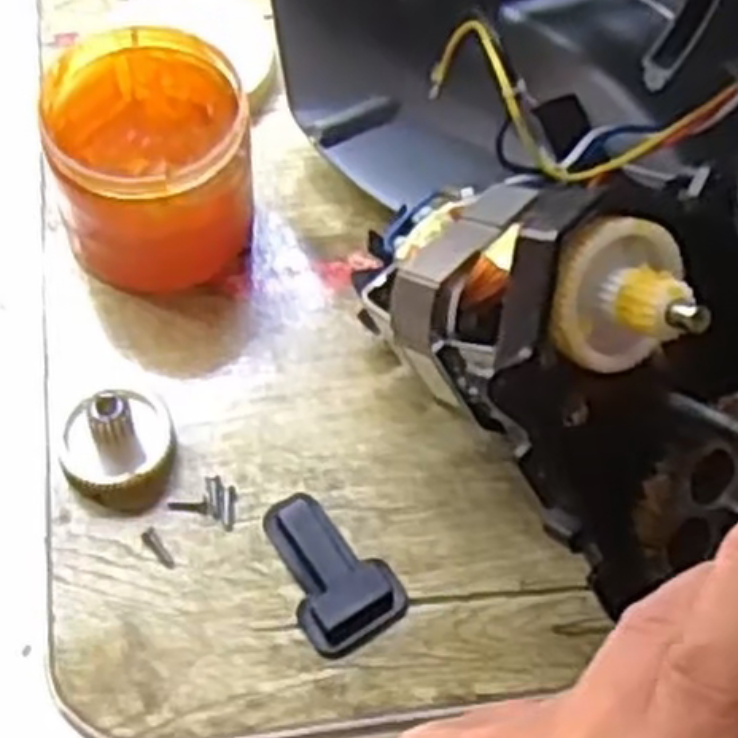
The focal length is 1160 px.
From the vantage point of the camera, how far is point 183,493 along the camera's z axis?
1.458 ft

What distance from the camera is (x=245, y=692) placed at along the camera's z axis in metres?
0.410

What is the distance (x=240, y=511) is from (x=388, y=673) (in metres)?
0.082

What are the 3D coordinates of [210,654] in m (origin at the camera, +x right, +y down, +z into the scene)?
(-0.057, 0.102, 0.416)

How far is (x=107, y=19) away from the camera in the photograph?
0.570 meters

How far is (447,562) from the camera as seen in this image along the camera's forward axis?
440 millimetres

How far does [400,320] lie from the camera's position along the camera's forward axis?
16.28 inches

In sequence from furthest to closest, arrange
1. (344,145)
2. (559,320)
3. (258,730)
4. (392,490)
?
(344,145)
(392,490)
(258,730)
(559,320)

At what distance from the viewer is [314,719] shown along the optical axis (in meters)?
0.410

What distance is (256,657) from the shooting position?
416 mm

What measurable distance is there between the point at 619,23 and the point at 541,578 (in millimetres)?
280

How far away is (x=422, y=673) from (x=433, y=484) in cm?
7.3

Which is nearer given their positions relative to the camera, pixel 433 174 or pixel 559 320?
pixel 559 320

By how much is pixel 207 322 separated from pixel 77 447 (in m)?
0.081

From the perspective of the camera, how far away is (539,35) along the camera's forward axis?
553 mm

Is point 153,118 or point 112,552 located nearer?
point 112,552

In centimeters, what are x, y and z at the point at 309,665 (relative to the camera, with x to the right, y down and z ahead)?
(-2.2, 10.6, 41.6)

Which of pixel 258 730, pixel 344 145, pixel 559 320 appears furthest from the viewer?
pixel 344 145

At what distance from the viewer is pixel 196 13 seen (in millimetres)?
579

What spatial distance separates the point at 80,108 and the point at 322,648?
23.9cm

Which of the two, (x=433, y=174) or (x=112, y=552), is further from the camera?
(x=433, y=174)

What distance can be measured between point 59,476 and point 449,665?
0.164m

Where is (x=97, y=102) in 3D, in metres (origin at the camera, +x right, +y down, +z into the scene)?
(-0.114, -0.112, 0.477)
